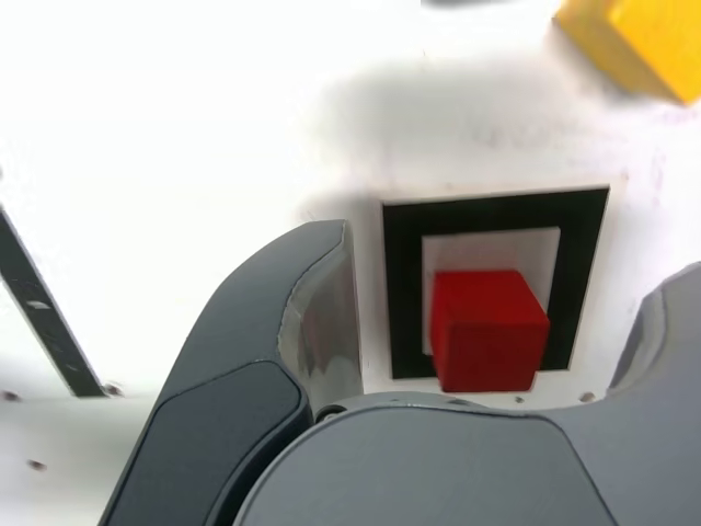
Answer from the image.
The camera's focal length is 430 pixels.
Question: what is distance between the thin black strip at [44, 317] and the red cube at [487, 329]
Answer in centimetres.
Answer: 22.2 cm

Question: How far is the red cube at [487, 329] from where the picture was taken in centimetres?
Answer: 17.1 cm

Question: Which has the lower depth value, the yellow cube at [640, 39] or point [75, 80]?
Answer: the yellow cube at [640, 39]

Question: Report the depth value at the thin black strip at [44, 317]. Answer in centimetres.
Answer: 22.3 cm

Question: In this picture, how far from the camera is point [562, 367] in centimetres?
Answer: 23.2 cm

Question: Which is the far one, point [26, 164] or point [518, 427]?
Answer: point [26, 164]

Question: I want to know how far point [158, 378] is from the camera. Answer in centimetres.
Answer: 24.4 cm

